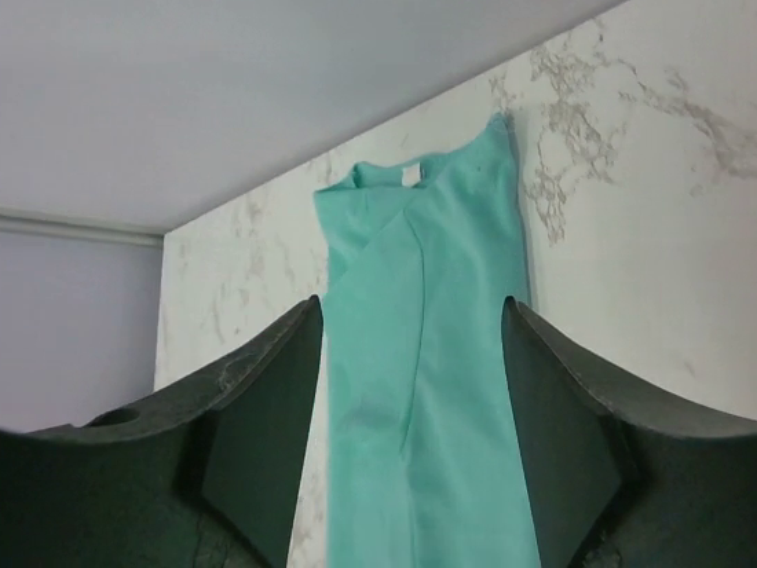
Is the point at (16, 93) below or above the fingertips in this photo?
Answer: above
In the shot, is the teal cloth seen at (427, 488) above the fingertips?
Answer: no
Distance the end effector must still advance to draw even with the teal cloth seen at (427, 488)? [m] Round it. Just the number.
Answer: 0.03
